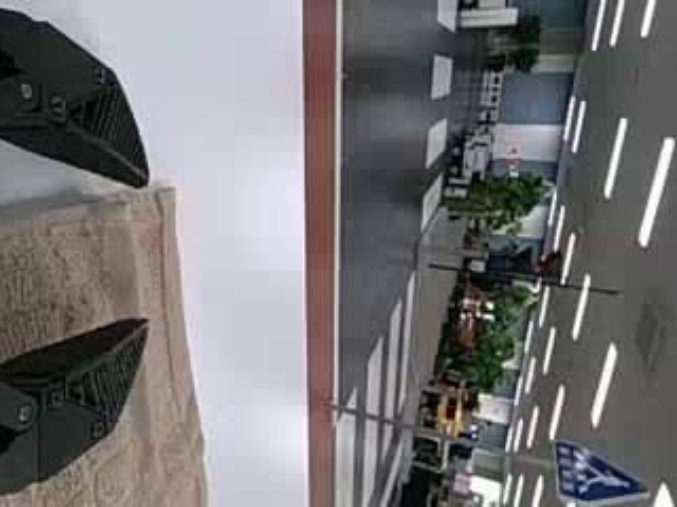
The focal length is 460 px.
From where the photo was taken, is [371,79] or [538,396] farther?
[538,396]

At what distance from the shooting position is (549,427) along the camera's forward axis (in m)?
9.613

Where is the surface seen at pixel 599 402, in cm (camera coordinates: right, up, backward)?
(353.9, -203.0, -641.4)

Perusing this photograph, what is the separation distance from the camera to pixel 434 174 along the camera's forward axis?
7.252 metres

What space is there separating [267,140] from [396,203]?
4622 mm

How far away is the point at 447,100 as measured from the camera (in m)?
7.479

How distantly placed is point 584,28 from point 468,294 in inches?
313.06

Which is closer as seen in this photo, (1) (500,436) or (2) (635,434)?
(2) (635,434)

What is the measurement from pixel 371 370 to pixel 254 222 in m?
4.630

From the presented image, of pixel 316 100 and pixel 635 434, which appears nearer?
pixel 316 100

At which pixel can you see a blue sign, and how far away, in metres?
[593,478], 2.838 metres

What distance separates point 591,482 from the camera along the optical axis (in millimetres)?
2806

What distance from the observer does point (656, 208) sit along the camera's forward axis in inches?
211.27

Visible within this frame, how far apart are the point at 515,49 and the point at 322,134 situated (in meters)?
12.492

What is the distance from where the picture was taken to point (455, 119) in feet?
28.759

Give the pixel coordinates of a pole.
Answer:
(392,423)

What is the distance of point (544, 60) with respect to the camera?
13372 mm

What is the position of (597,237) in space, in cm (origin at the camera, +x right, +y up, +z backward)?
(441.2, 27.3, -806.3)

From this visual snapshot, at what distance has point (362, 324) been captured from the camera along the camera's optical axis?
419.1cm
